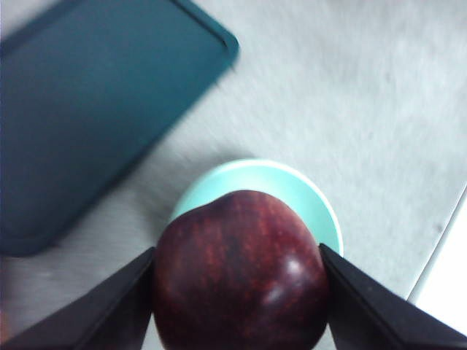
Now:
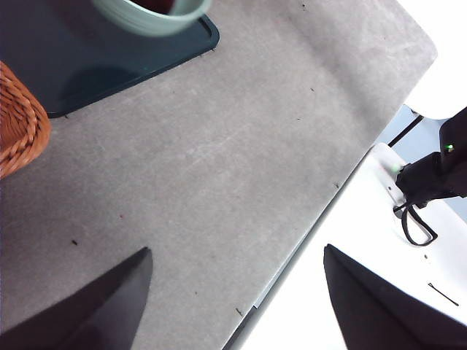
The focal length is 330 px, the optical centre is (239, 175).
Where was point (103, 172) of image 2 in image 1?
hidden
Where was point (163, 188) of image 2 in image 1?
hidden
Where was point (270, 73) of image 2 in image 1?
[320, 75]
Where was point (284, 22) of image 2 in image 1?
out of view
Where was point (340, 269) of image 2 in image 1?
on the gripper
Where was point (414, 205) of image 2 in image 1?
out of view
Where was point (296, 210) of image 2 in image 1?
hidden
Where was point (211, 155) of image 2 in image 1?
hidden
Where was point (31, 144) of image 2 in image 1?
out of view
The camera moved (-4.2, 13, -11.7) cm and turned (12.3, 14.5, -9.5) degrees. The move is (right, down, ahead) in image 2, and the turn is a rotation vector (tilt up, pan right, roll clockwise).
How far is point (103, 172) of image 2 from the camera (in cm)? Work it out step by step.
Same point in image 1: hidden, so can't triangulate
Depth by eye ~ 31.1 cm
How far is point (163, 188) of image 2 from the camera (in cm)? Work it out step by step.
Same point in image 1: hidden, so can't triangulate
Depth by eye ~ 33.2 cm
